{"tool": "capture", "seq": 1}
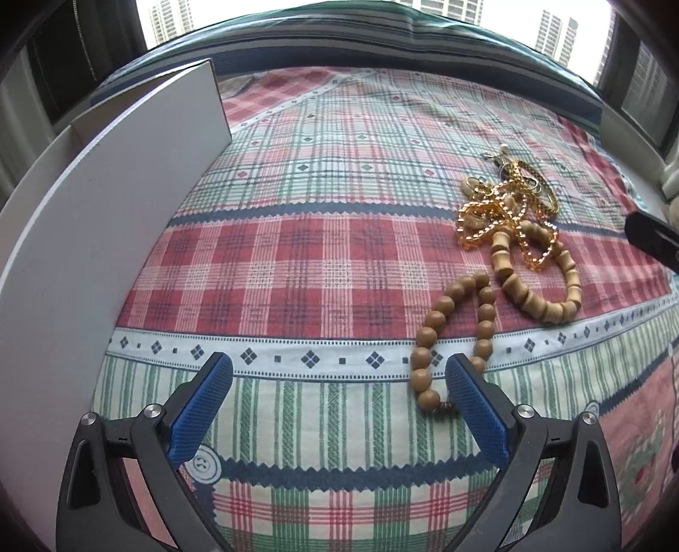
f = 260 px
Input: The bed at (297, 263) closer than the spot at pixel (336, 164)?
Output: yep
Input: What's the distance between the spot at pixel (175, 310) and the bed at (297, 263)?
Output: approx. 8.3 centimeters
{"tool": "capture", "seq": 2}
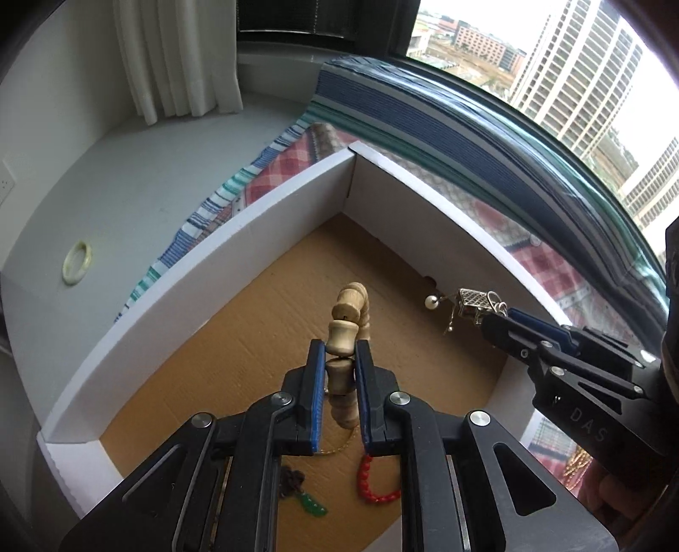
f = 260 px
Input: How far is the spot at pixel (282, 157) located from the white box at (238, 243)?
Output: approx. 19.3 centimeters
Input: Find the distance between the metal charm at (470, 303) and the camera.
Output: approx. 14.7 centimeters
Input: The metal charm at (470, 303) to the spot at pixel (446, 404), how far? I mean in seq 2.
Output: approx. 15.1 centimeters
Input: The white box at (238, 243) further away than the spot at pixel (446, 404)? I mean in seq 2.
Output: nope
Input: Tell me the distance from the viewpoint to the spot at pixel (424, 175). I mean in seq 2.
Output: approx. 36.2 centimeters
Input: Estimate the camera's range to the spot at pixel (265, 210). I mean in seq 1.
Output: approx. 17.5 centimeters
